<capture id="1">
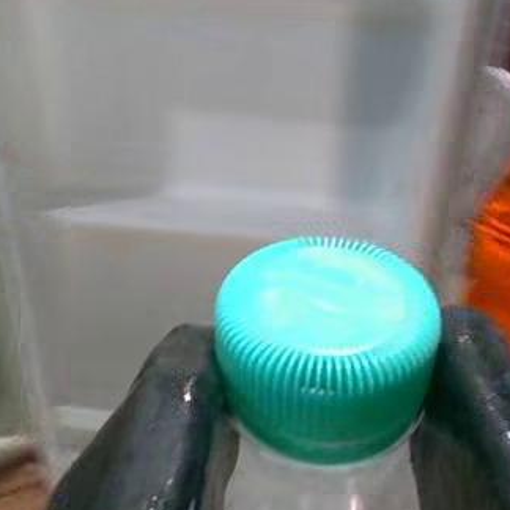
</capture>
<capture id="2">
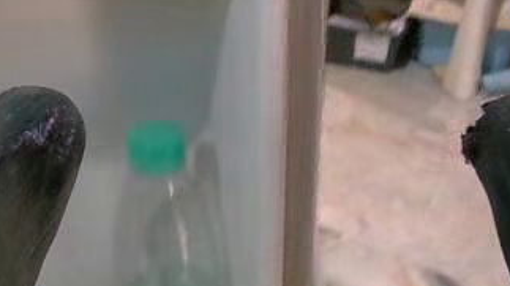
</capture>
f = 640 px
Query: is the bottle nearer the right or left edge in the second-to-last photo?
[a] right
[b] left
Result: a
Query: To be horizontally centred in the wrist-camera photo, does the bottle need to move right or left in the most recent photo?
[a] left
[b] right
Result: b
